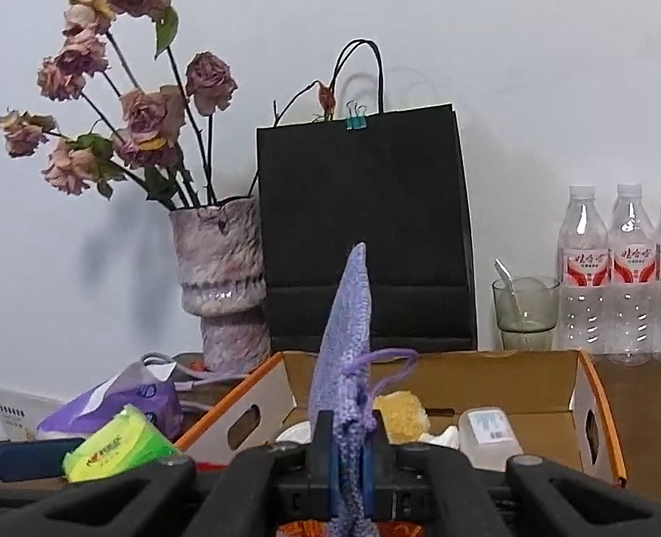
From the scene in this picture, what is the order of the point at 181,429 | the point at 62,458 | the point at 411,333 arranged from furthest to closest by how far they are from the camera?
the point at 411,333
the point at 181,429
the point at 62,458

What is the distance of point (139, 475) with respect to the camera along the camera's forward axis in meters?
0.082

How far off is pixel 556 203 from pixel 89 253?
81.2 centimetres

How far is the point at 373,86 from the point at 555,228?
30.4 cm

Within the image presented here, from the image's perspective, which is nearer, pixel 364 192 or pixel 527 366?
pixel 527 366

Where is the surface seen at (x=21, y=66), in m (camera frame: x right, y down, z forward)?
(-0.656, -0.439, 0.894)

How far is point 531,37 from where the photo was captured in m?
0.577

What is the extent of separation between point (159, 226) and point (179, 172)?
242 mm

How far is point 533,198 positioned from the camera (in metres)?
0.622

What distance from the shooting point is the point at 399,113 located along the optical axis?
560 mm

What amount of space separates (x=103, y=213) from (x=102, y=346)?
0.878 ft

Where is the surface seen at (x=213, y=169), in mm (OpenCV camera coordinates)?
(-180, -154, 775)

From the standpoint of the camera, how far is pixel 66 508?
0.067 m

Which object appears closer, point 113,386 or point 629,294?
point 113,386

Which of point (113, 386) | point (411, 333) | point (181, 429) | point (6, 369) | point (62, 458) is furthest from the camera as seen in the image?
point (6, 369)

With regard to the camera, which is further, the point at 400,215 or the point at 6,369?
the point at 6,369

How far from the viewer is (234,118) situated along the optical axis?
2.452 feet

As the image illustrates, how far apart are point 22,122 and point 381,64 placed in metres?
0.502

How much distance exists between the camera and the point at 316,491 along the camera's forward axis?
88 millimetres

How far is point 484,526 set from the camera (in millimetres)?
64

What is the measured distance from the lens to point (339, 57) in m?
0.671

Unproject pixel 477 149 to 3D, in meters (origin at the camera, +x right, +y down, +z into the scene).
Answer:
(0.187, -0.155, 0.635)

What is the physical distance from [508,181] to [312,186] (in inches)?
9.82
